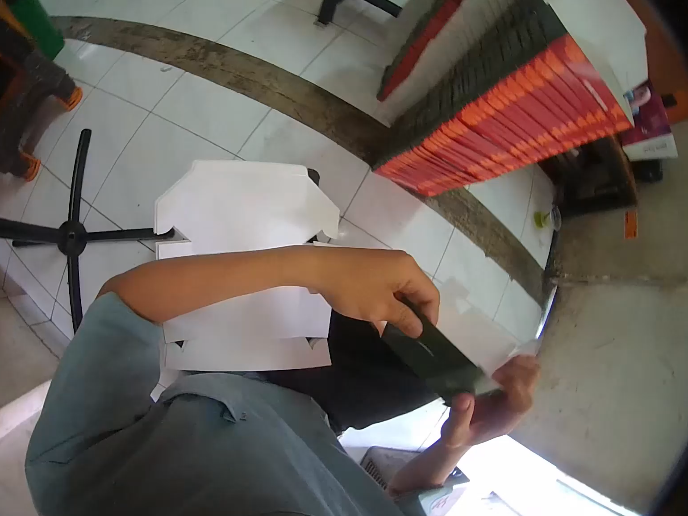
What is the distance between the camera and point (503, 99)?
258mm

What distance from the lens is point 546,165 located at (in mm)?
810

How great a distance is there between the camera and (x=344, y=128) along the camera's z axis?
0.65m

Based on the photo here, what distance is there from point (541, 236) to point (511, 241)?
214mm

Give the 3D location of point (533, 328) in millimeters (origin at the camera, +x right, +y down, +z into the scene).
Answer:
(747, 269, 854)

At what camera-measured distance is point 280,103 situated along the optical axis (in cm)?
60.5

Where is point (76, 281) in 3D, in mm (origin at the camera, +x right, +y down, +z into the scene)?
(-644, 59, 422)

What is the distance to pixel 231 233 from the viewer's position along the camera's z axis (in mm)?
372

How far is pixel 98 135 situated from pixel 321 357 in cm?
78.4

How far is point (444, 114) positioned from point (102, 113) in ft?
2.74

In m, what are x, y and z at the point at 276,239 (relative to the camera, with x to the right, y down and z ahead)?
(-0.102, -0.027, 0.404)

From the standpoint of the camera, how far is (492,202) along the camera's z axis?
883mm

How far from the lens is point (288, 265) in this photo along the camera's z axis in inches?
8.36

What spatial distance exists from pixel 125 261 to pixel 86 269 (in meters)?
0.14

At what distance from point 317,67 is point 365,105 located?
0.593 feet

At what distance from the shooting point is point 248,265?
21.5 centimetres

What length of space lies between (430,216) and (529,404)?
608mm

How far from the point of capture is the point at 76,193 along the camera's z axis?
423mm
